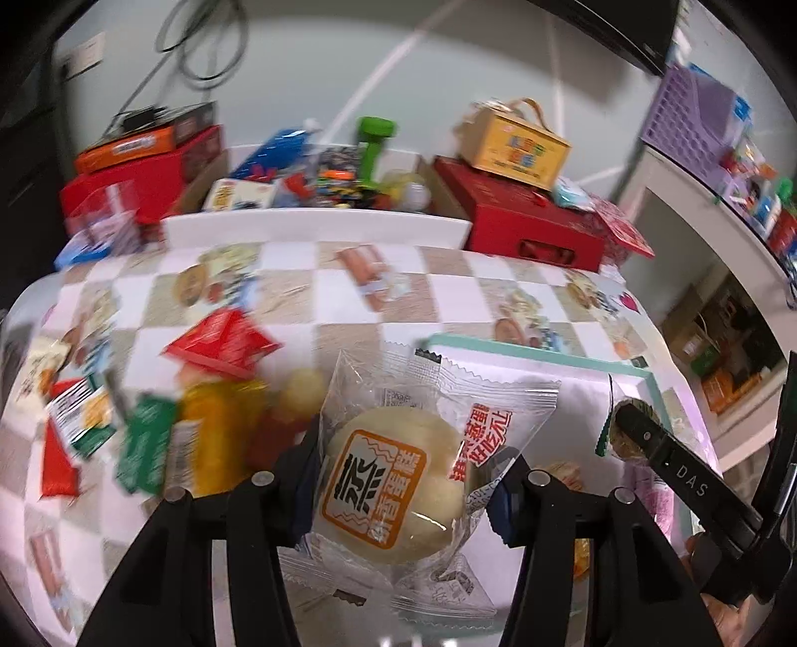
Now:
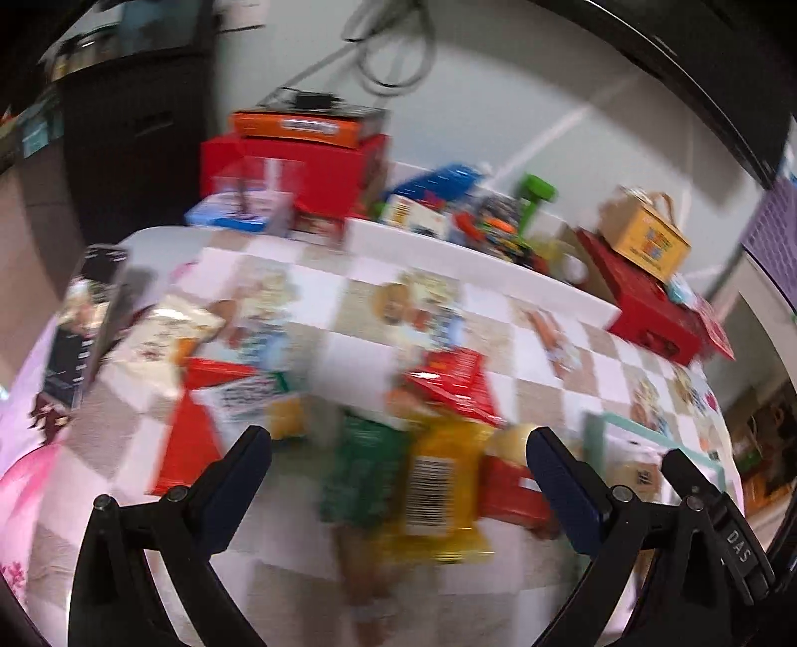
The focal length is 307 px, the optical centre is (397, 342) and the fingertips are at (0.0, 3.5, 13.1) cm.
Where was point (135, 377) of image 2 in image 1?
[22, 413]
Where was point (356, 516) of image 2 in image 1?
[141, 486]
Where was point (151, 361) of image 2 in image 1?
[27, 396]
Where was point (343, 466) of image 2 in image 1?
[130, 444]
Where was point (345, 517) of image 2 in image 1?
[139, 488]
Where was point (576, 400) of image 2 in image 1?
[402, 331]
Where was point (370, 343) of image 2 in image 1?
[171, 328]
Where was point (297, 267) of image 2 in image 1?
[119, 279]
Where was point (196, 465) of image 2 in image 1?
[57, 468]
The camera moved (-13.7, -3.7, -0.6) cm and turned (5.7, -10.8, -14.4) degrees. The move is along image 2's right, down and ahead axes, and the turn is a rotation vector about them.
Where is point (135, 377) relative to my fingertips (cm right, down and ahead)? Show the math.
Match in image 1: (22, 413)
Lens distortion: too large to triangulate
Depth ≈ 18.2 cm
Right of the camera ≈ -21.5 cm
Down from the camera ≈ 2.9 cm
Offset = (right, down, depth) - fingertips = (-21.5, 2.9, 18.2) - (0.0, 3.5, 13.1) = (-21.5, -0.6, 5.1) cm
If I closed now, would that point be between the fingertips? no
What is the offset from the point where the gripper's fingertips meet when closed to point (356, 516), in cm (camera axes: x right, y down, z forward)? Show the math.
Match in image 1: (141, 486)
Lens distortion: too large to triangulate
Depth ≈ 15.9 cm
Right of the camera ≈ -2.4 cm
Down from the camera ≈ 10.3 cm
Offset = (right, down, depth) - fingertips = (-2.4, 10.3, 15.9) - (0.0, 3.5, 13.1) = (-2.4, 6.8, 2.8) cm
If I closed now, would that point be between the fingertips? no
